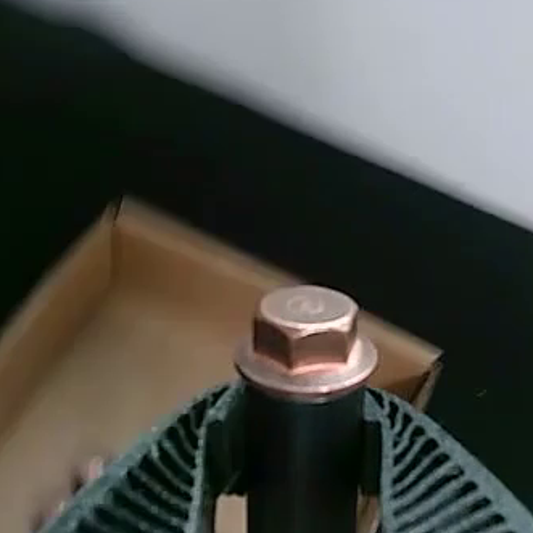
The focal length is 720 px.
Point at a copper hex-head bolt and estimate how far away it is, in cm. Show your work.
Location: (305, 353)
Edges: (253, 321), (371, 372)
Apparent span = √((371 − 253)² + (372 − 321)²) = 129 px
Physical span ≈ 2.1 cm
Depth = focal length × physical span / apparent span = 720 × 2.1 / 129 = 11.7 cm
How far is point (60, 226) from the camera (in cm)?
37.3
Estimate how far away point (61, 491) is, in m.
0.29
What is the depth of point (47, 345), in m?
0.31
